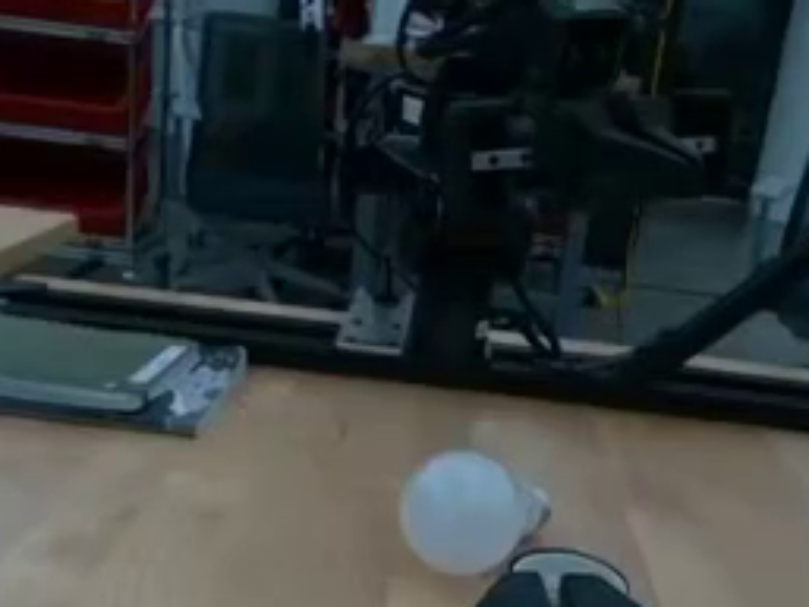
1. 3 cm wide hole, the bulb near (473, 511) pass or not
nope
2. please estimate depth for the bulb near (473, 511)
460 mm
